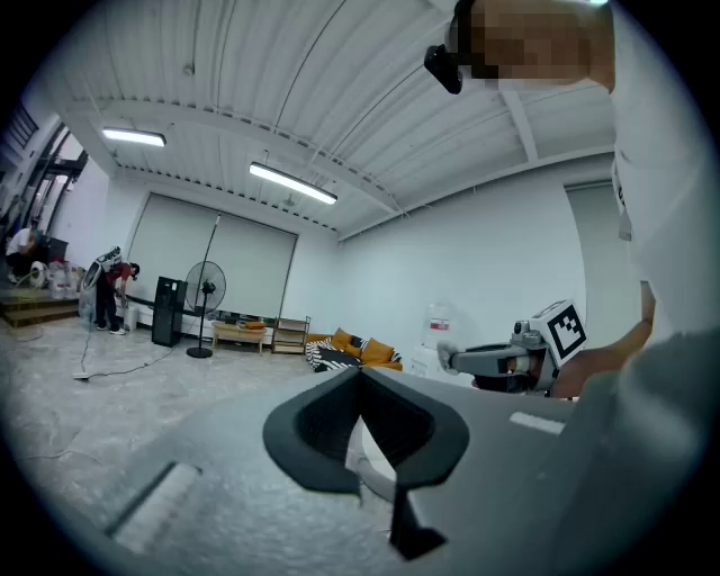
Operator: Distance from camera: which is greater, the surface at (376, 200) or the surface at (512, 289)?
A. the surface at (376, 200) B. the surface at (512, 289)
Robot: A
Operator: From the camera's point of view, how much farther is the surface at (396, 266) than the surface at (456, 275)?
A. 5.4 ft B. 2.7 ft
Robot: B
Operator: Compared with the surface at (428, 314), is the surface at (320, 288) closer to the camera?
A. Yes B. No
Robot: B
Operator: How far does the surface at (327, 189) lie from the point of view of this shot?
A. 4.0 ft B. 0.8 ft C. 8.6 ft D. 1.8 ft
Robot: C
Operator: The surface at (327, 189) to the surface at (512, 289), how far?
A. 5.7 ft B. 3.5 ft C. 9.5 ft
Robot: C
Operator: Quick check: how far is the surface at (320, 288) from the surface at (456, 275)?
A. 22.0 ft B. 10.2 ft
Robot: B
